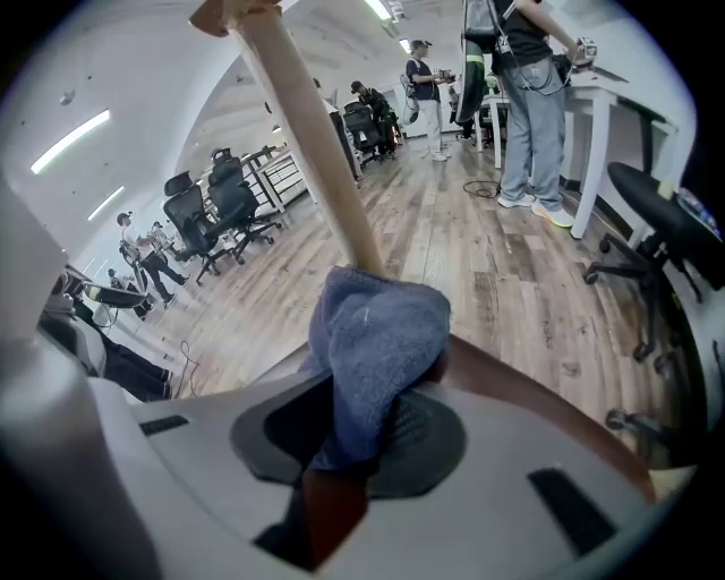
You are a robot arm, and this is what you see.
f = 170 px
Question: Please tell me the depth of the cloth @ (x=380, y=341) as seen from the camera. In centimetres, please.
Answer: That's 8.7 centimetres.

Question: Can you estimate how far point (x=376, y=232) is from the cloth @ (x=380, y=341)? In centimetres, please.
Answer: About 105.8 centimetres apart.

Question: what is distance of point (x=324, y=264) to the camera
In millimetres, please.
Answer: That's 1031 millimetres.

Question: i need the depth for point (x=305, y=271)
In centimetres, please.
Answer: Depth: 105.5 centimetres.

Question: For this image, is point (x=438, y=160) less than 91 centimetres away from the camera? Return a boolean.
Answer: False

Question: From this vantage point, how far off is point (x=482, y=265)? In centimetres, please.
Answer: I'd say 62.6 centimetres.

